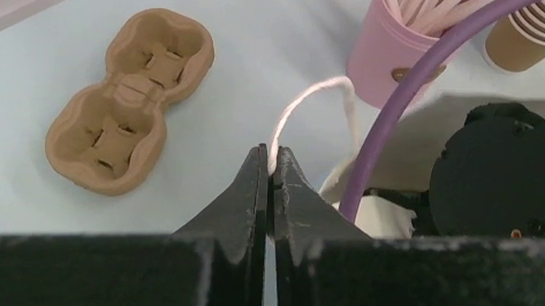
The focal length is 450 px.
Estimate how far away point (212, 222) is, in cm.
8.5
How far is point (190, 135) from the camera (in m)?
0.518
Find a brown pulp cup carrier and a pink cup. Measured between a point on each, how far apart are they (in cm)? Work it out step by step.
Brown pulp cup carrier: at (106, 137), depth ≈ 48.8 cm
Pink cup: at (388, 48), depth ≈ 45.4 cm
Gap in the image plane ≈ 31.2 cm
Depth gap = 48.8 − 45.4 = 3.4 cm
Straight-line distance = √(gap in the image plane² + depth gap²) = √(31.2² + 3.4²) = 31.4 cm
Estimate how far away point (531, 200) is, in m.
0.157
